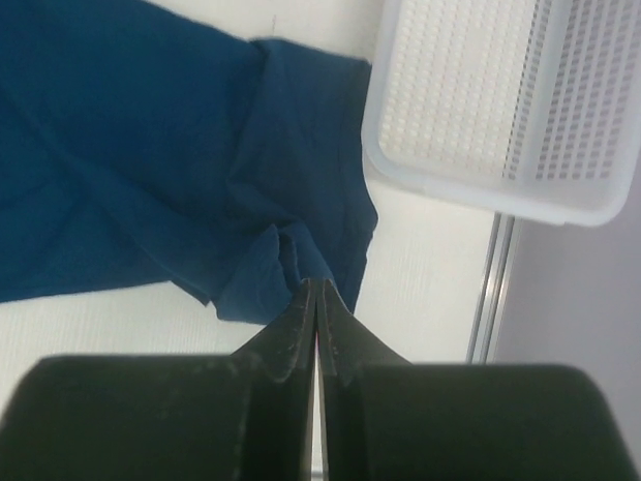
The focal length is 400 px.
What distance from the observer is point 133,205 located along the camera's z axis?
38.1 cm

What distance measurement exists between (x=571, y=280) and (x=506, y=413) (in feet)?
1.541

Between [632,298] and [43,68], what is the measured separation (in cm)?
56.9

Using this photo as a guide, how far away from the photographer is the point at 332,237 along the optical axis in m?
0.422

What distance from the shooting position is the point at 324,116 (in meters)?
0.410

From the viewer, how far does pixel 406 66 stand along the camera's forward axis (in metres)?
0.437

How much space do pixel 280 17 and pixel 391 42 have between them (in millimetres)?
136

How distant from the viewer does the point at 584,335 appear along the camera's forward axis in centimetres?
39.8

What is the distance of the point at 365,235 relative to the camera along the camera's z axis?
42.7 centimetres

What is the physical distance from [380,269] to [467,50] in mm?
264

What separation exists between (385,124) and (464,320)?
0.243 meters

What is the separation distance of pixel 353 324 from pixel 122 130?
0.361m

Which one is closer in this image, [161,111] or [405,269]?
[161,111]

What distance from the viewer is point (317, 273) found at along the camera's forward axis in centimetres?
40.5

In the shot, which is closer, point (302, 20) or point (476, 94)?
point (302, 20)

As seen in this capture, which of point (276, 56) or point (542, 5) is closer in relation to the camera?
point (276, 56)

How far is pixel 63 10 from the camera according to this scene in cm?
36.0

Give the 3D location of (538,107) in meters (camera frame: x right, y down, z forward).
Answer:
(0.253, -0.155, 0.468)

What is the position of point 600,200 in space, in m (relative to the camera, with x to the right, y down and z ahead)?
(0.270, -0.039, 0.388)

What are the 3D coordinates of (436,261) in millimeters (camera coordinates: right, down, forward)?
(132, 24, 460)

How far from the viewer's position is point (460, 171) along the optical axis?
1.505 ft
